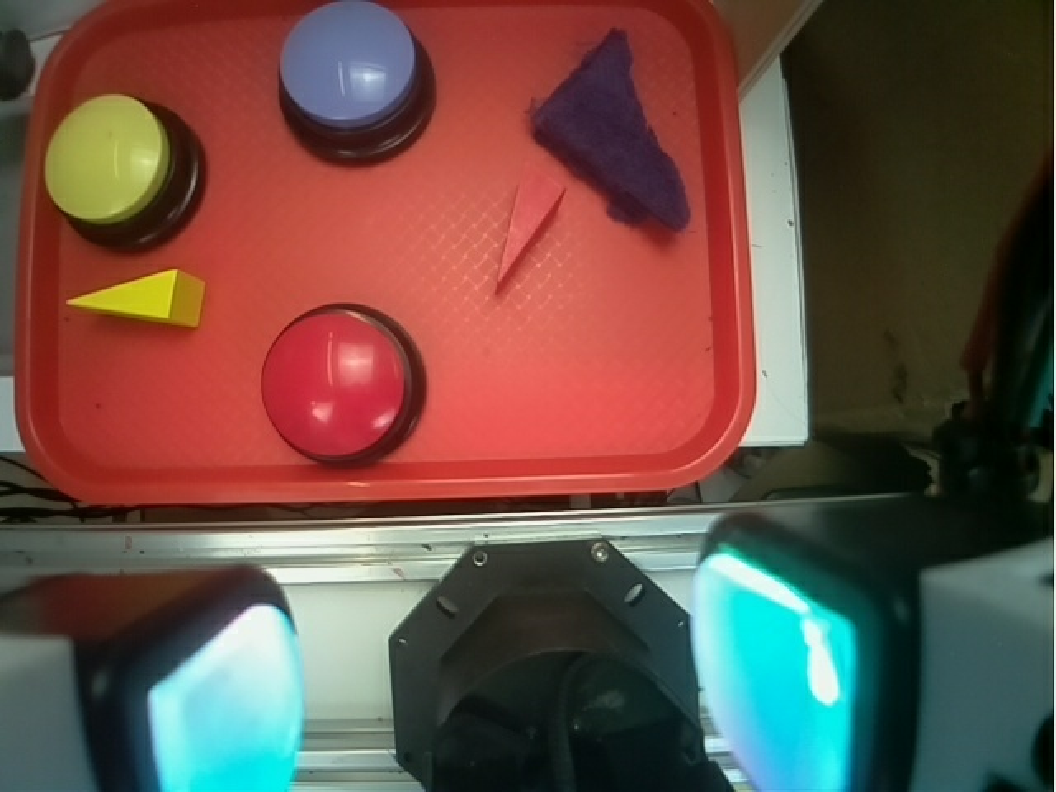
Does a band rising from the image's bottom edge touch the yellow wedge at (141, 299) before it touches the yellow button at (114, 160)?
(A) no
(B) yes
B
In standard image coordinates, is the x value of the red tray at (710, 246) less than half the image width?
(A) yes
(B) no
B
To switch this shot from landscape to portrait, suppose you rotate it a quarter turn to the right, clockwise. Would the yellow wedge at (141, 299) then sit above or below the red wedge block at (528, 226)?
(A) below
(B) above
B
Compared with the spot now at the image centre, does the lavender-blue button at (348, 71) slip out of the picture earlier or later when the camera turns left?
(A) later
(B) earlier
A
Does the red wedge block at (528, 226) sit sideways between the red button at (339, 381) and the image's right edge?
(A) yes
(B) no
A
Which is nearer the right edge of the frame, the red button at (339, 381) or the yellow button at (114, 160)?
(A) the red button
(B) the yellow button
A
